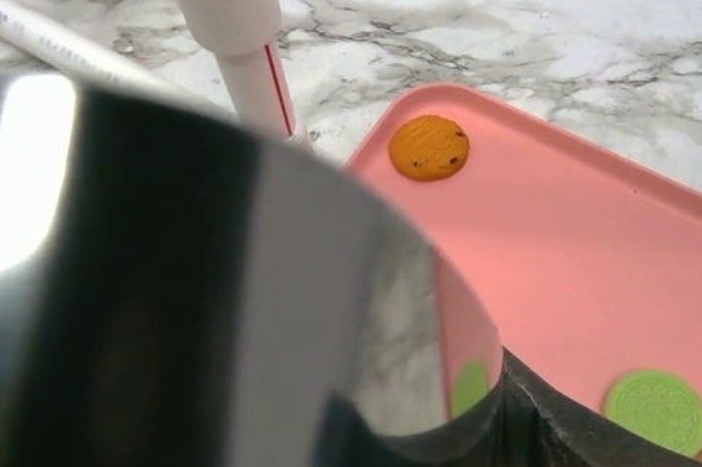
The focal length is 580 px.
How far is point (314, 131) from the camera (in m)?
0.332
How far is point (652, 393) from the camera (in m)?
0.259
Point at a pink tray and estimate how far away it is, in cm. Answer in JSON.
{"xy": [607, 270], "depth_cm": 29.1}
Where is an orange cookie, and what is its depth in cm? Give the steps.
Pixel: (428, 150)
Endpoints: (389, 148), (469, 148)
Size in pixels = 469 - 389 = 80 px
True size: about 4.4 cm
Depth = focal length * true size / size in pixels = 580 * 4.4 / 80 = 31.9 cm
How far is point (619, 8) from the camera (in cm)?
36.4
